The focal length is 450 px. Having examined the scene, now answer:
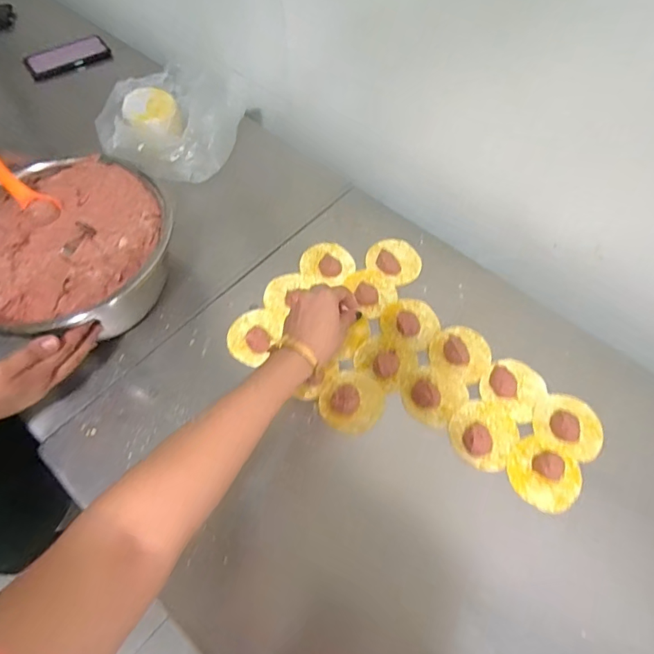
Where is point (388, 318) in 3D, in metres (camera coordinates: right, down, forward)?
(0.088, -0.012, 0.641)

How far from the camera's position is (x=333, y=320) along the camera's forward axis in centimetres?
47.1

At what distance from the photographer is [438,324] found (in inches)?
24.92

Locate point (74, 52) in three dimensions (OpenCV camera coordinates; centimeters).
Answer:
(-51.6, -56.1, 91.3)

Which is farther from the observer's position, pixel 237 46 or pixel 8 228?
pixel 237 46

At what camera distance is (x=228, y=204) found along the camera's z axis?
771mm

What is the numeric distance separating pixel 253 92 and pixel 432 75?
31.1 cm

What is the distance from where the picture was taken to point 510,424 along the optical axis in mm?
563

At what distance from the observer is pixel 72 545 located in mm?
261

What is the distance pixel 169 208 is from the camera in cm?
59.1

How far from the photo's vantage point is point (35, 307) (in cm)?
57.1

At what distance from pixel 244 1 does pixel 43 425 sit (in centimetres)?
70.5

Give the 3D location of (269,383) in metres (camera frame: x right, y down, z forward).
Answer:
(-0.051, 0.049, 0.390)

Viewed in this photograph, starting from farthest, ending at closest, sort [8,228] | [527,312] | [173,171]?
[173,171], [527,312], [8,228]

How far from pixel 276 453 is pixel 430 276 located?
344 mm

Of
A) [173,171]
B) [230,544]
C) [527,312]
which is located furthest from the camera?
[173,171]

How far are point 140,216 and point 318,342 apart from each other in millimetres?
322

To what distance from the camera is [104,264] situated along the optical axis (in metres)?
0.568

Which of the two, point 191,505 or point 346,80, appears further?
point 346,80

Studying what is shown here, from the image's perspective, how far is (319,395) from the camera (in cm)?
58.2

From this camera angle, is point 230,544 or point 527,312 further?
point 527,312

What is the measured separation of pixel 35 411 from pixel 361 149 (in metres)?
0.630

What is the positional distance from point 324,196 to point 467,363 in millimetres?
387
